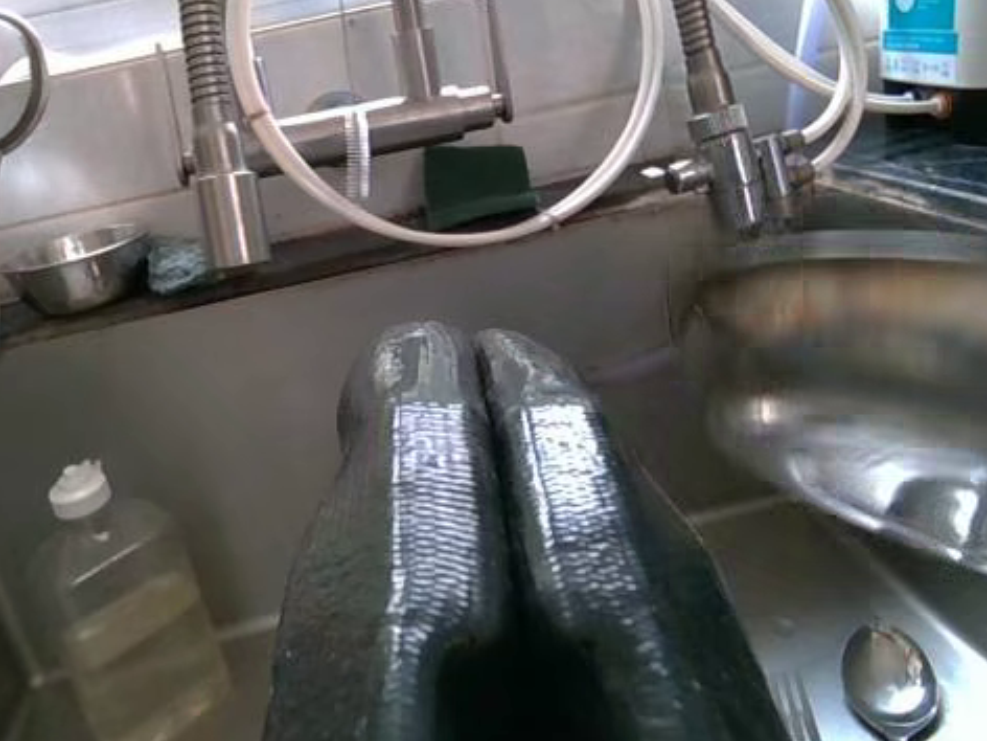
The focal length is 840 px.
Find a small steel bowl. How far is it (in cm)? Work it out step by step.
Pixel: (74, 273)
Edge pixels: (18, 289), (147, 252)
Size in pixels = sqrt((147 - 18)^2 + (289 - 252)^2) = 134 px
Actual size: about 7.3 cm
Depth = focal length * actual size / size in pixels = 840 * 7.3 / 134 = 45.8 cm
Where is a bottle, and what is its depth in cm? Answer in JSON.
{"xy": [130, 626], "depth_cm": 44.9}
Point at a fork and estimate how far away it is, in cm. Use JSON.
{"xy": [789, 689], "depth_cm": 42.7}
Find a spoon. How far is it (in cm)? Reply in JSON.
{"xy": [891, 685], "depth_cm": 39.1}
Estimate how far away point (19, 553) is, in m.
0.504
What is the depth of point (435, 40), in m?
0.477
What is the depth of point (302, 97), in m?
0.501
